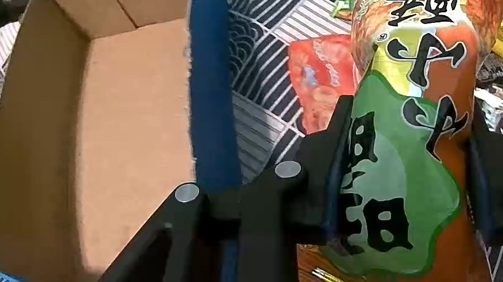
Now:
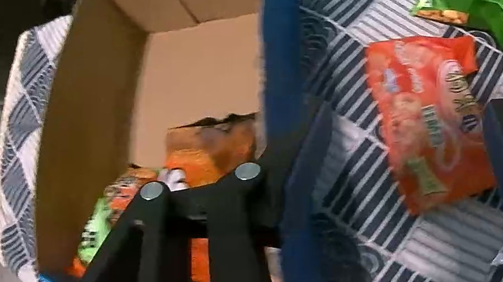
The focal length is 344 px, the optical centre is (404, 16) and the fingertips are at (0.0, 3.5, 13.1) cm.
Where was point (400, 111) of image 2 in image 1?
[319, 104]
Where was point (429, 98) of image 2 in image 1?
[345, 90]
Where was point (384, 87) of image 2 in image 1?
[304, 82]
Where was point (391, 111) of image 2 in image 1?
[311, 104]
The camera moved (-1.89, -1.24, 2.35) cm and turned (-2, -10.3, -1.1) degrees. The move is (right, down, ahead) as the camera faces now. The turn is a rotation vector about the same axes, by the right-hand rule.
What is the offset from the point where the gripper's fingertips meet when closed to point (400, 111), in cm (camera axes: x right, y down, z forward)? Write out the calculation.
Same point in image 1: (319, 104)
Lens distortion: small
With the camera's turn undone = (319, 104) rotated by (2, 10.3, 1.1) degrees = (381, 88)
Parallax in y = 88 - 111 = -23 px
Pixels from centre = 88 - 16 = 72 px
Depth = (focal length * move down - pixels from centre * move ahead) / parallax = (344 * (-1.24) - 72 * 2.35) / (-23) = (-426.56 - 169.2) / (-23) = -595.76 / (-23) = 25.9 cm
Right of the camera ≈ -0.3 cm
Down from the camera ≈ 7.4 cm
Offset = (right, down, depth) - fingertips = (-0.3, 7.4, 25.9) - (0.0, 3.5, 13.1) = (-0.3, 3.9, 12.8) cm
Would the fingertips close on that exact spot? no
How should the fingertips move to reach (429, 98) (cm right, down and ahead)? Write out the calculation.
Same point in image 1: (345, 90)
Lens distortion: too large to triangulate
Depth ≈ 26.9 cm
Right of the camera = (x - centre x) * depth / focal length = (429 - 404) * 26.9 / 344 = 2.0 cm
Down from the camera = (y - centre y) * depth / focal length = (98 - 16) * 26.9 / 344 = 6.4 cm
Offset = (right, down, depth) - fingertips = (2.0, 6.4, 26.9) - (0.0, 3.5, 13.1) = (2.0, 2.9, 13.8) cm
Would the fingertips close on that exact spot? no
